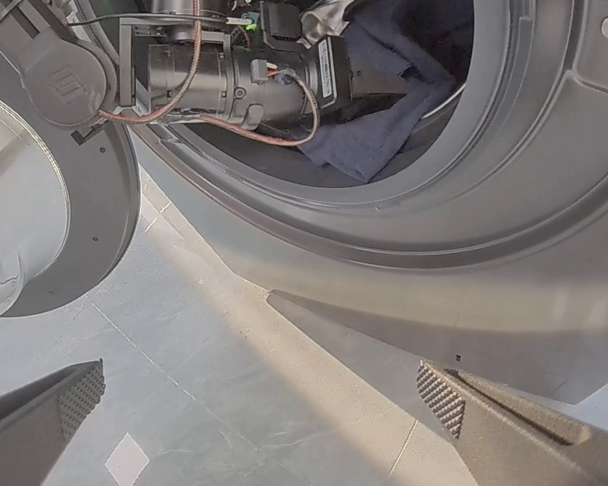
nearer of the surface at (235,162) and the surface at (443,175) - The surface at (443,175)
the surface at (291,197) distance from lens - 30.0 cm
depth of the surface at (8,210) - 29.8 cm
